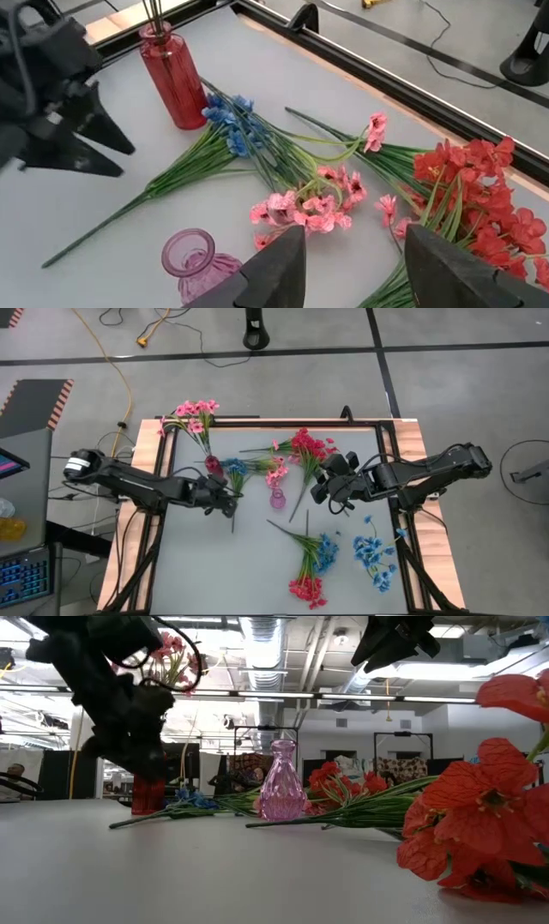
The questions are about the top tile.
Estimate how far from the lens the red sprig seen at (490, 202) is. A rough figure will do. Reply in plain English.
Judging by eye, the red sprig seen at (490, 202) is 0.31 m from the camera.
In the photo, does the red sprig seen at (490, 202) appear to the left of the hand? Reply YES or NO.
NO
